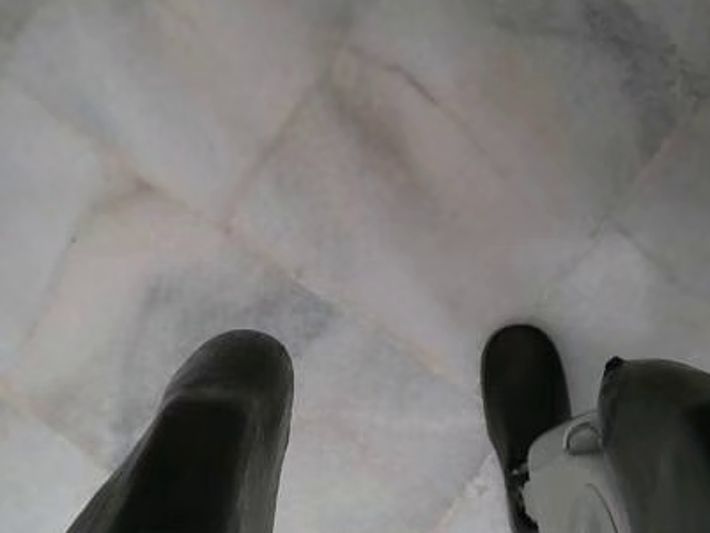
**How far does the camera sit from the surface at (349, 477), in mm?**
~647 millimeters

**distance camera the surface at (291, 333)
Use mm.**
~661 millimeters

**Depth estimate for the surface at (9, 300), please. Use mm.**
~711 millimeters

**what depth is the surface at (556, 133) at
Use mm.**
~630 millimeters

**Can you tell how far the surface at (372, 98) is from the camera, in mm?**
~658 millimeters

